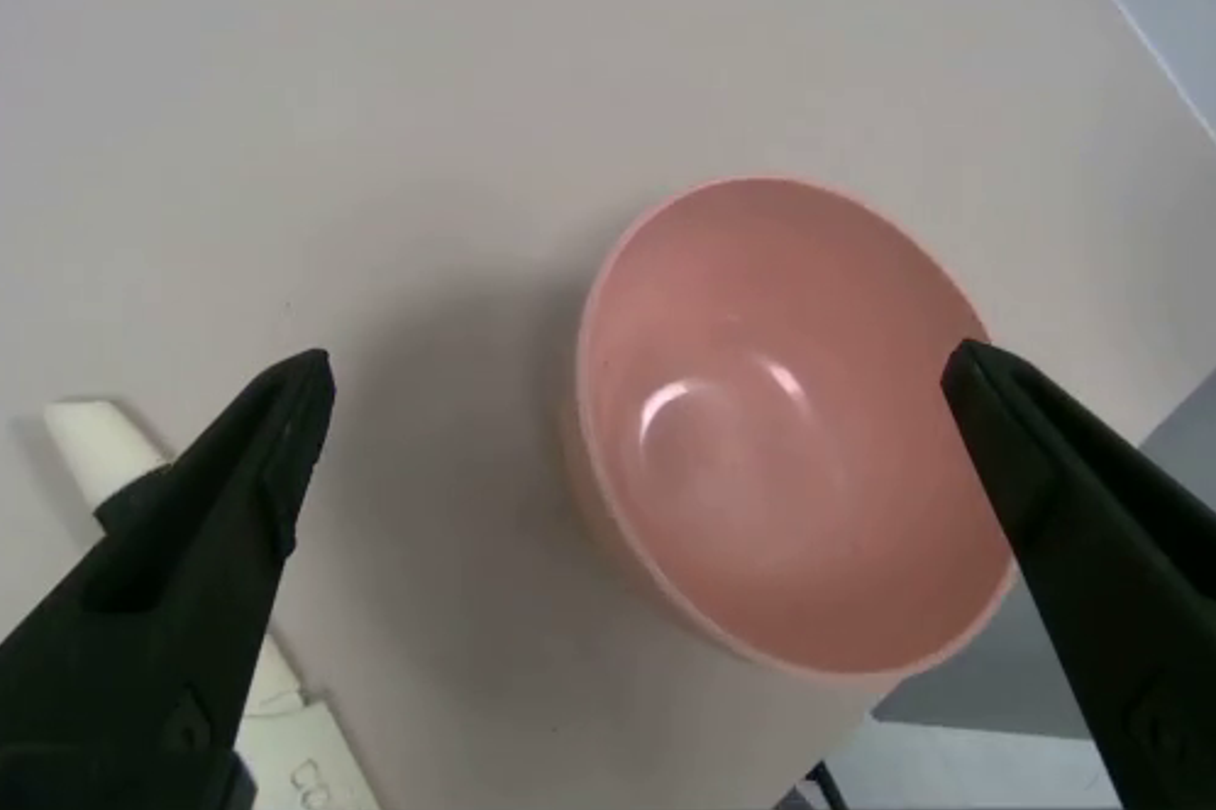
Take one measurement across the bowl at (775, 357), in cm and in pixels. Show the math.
Physical size ≈ 15.0 cm
Opposite edges: (754, 179), (815, 675)
Size in pixels = √((815 - 754)² + (675 - 179)²) = 500 px
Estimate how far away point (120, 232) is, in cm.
25.6
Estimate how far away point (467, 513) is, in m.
0.266
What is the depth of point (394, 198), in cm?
29.1
